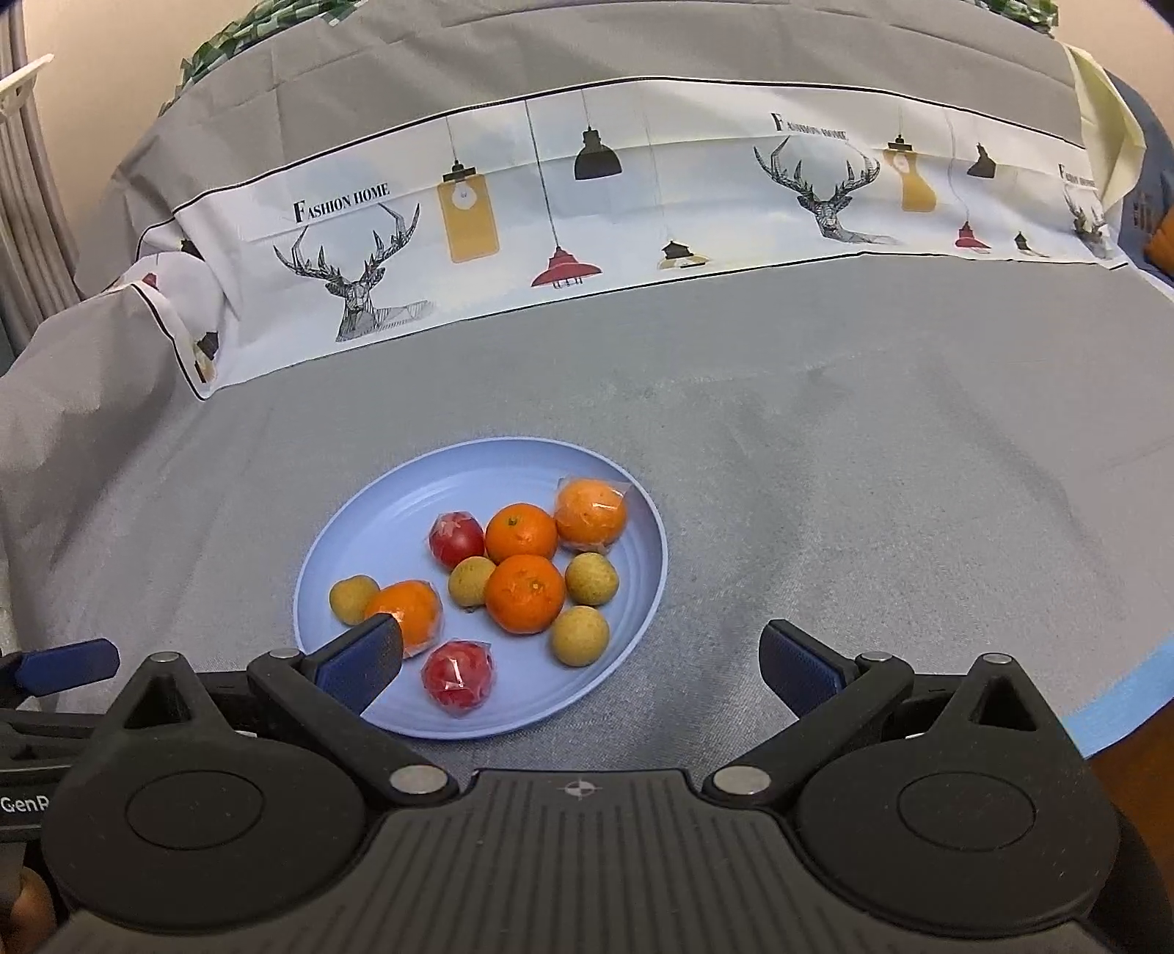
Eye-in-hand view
(1) is the orange @ <523, 591> over 9 cm wide
Solution: nope
(2) Please tell me the depth of the orange @ <523, 591> as seen from the camera. Use cm. Tell me briefly.
Solution: 25.0 cm from the camera.
(3) How far is it from the blue plate @ <376, 534> over to the orange @ <523, 591>, in cm? Tell me briefly.
Solution: roughly 12.5 cm
(4) Depth estimate for the grey cloth @ <923, 459>, please. Use cm. Tell me briefly.
Solution: Approximately 31.0 cm.
